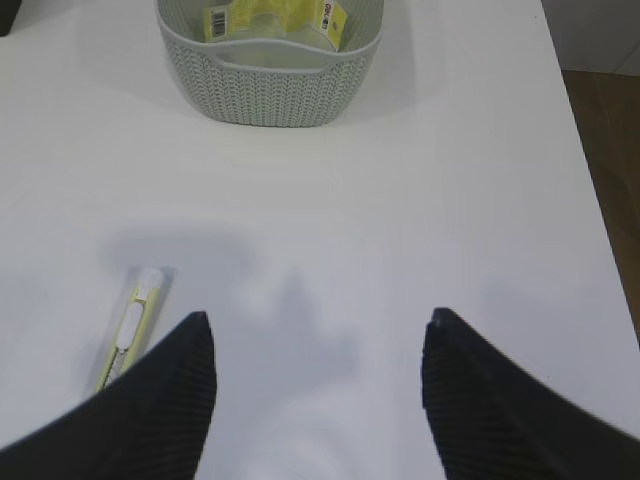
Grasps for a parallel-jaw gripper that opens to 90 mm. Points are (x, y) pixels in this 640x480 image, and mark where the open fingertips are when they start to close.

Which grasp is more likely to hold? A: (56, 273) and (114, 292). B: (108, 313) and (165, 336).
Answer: B

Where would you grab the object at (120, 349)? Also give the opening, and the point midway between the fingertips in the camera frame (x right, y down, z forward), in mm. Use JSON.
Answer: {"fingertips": [[109, 319], [165, 333]], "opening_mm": 36, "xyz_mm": [-114, 65, 304]}

